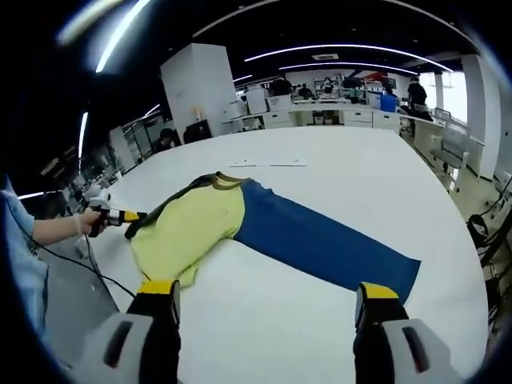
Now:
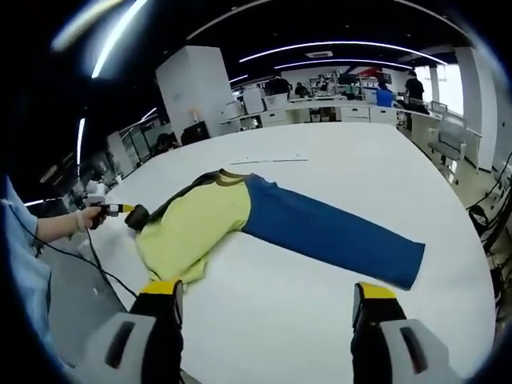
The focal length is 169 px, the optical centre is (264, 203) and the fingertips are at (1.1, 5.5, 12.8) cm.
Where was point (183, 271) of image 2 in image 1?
[174, 277]
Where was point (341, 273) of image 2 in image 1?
[332, 287]
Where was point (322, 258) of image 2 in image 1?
[312, 271]
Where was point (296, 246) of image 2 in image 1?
[287, 258]
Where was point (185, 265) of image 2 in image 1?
[176, 270]
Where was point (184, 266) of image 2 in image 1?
[175, 272]
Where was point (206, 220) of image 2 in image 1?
[200, 225]
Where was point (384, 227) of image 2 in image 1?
[379, 242]
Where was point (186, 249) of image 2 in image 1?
[179, 254]
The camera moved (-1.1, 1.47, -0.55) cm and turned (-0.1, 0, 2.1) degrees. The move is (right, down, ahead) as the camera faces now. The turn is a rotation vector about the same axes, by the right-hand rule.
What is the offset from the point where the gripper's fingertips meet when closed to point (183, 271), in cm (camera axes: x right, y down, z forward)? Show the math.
Match in image 1: (174, 277)
Lens distortion: too large to triangulate
Estimated depth ≈ 22.6 cm
Right of the camera ≈ -12.7 cm
Down from the camera ≈ 10.6 cm
Offset = (right, down, depth) - fingertips = (-12.7, 10.6, 22.6) - (1.1, 5.5, 12.8) = (-13.8, 5.1, 9.8) cm
If I closed now, would that point be between the fingertips? no
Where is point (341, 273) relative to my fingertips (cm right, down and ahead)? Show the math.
Match in image 1: (332, 287)
Lens distortion: too large to triangulate
Estimated depth ≈ 19.2 cm
Right of the camera ≈ 10.0 cm
Down from the camera ≈ 9.1 cm
Offset = (right, down, depth) - fingertips = (10.0, 9.1, 19.2) - (1.1, 5.5, 12.8) = (8.9, 3.6, 6.4) cm
If I closed now, would that point be between the fingertips? no
